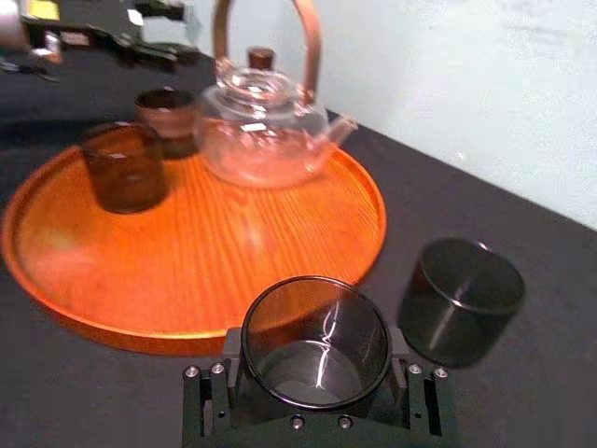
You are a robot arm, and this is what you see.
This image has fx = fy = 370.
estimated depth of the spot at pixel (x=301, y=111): 35 centimeters.
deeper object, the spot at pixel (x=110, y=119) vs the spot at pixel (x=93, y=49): The spot at pixel (x=110, y=119).
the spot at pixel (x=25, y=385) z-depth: 21 centimeters.
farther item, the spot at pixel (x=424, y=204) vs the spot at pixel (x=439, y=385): The spot at pixel (x=424, y=204).
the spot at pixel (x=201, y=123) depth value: 37 centimeters.
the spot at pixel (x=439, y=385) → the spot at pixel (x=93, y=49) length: 41 centimeters.
